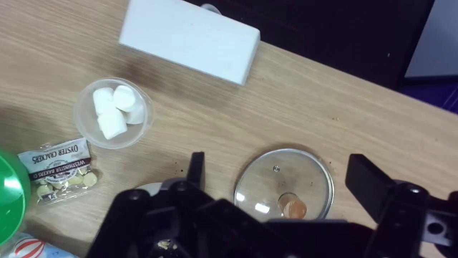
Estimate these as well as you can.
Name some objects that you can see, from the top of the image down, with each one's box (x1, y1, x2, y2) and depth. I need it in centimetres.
1. white box: [119, 0, 260, 85]; 33.0 cm
2. clear plastic bowl: [74, 78, 154, 149]; 33.7 cm
3. white marshmallow: [113, 85, 141, 112]; 33.5 cm
4. white marshmallow: [93, 87, 116, 116]; 33.4 cm
5. white marshmallow: [125, 105, 144, 124]; 34.9 cm
6. white marshmallow: [97, 108, 127, 140]; 33.3 cm
7. oyster crackers packet: [18, 138, 99, 203]; 38.3 cm
8. glass pot lid: [234, 148, 334, 222]; 44.6 cm

